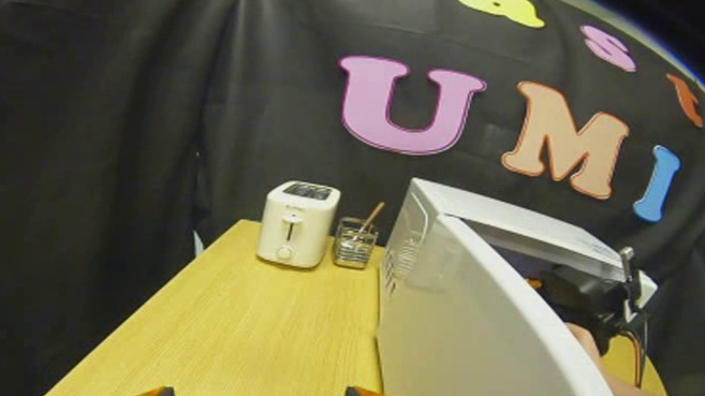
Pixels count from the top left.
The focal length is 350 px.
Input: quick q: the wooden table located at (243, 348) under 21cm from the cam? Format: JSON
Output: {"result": false}
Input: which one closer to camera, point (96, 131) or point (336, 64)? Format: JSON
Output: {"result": "point (96, 131)"}
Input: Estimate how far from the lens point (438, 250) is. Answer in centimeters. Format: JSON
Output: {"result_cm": 36.1}
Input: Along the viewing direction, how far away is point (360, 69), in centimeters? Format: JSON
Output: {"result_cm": 72.2}
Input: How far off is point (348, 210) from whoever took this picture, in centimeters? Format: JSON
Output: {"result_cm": 79.5}
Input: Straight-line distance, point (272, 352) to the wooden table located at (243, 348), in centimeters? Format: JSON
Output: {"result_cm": 3.7}
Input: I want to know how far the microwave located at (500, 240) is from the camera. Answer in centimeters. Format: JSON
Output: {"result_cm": 38.8}
